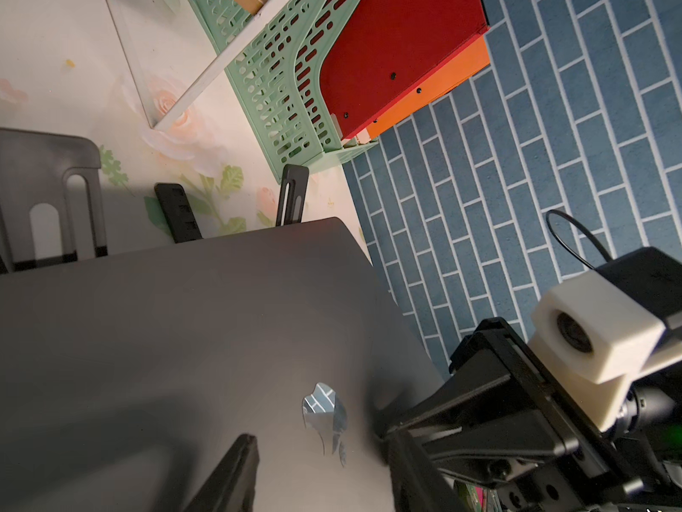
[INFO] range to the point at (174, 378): 10 centimeters
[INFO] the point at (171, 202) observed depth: 27 centimeters
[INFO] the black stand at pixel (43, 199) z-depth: 9 centimeters
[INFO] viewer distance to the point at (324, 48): 43 centimeters
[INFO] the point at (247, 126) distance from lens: 42 centimeters
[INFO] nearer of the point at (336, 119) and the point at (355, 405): the point at (355, 405)
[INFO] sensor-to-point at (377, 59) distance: 40 centimeters
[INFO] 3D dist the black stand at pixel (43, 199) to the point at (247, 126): 37 centimeters
